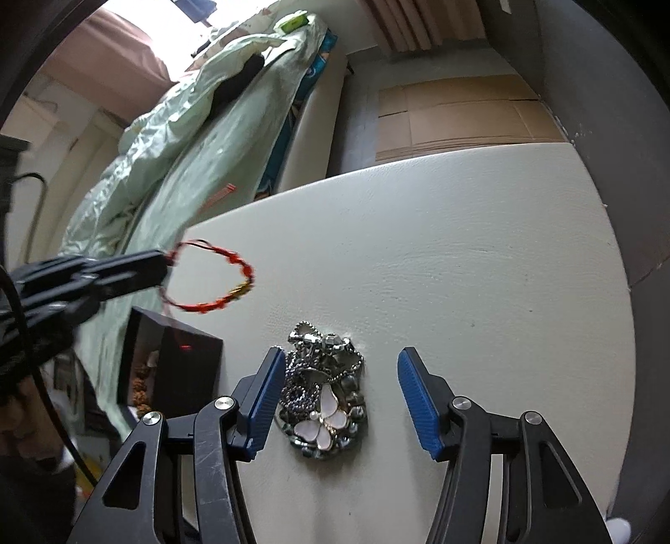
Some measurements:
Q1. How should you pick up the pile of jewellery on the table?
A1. Gently, without snagging or tangling the chains.

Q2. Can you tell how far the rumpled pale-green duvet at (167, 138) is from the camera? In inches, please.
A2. approximately 18.9 in

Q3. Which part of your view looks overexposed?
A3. The area at the top left, beside the pinkish curtain, is washed out by bright light.

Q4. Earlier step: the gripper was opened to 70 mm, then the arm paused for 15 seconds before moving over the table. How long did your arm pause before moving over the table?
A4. The arm paused for 15 seconds.

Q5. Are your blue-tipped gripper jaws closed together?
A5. No, they are apart.

